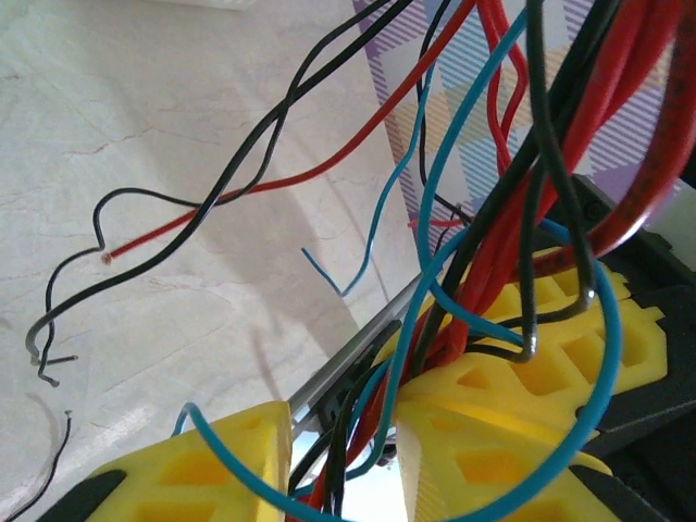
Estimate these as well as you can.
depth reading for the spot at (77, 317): 24.6 centimetres.
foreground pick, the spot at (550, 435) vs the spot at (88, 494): The spot at (88, 494).
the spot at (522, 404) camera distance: 8.3 centimetres.
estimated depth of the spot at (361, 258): 52.6 centimetres.
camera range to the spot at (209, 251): 33.3 centimetres.
